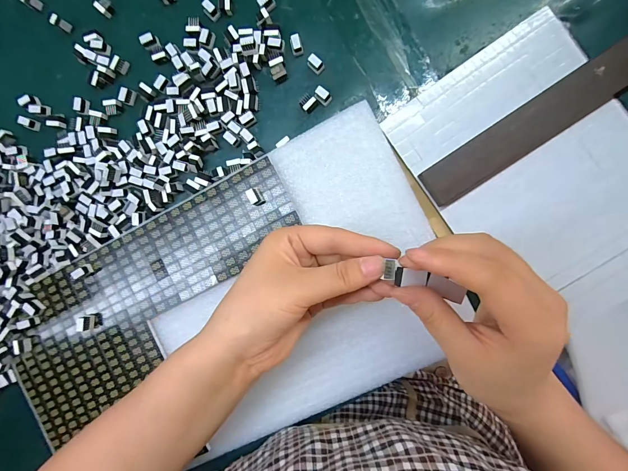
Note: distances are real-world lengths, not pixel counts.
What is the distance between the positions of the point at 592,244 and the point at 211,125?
0.319m

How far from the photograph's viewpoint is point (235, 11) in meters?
0.280

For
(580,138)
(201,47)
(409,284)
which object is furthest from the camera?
(201,47)

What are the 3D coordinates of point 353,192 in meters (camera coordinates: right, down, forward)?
(0.032, -0.034, 0.262)

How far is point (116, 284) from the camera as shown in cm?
28.6

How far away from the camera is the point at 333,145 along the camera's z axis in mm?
260

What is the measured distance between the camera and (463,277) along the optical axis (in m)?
0.157

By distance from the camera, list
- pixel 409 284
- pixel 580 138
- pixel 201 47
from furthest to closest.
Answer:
pixel 201 47 > pixel 580 138 > pixel 409 284

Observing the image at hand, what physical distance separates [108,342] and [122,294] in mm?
44

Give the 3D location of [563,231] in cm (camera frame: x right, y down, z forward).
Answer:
(19.2, -0.3, 25.3)

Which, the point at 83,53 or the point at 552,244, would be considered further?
the point at 83,53

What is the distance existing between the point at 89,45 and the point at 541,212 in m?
0.404

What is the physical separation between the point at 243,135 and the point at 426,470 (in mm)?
263

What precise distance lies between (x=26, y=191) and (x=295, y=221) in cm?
24.7

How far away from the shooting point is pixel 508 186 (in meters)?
0.255

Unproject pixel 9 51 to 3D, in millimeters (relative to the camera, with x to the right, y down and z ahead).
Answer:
(-290, -175, 312)

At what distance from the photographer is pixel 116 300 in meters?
0.285

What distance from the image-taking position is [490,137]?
248 millimetres

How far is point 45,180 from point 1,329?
0.138m

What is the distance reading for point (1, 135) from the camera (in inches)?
12.00

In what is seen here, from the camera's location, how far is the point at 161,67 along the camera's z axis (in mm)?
288

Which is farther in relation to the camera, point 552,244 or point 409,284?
point 552,244
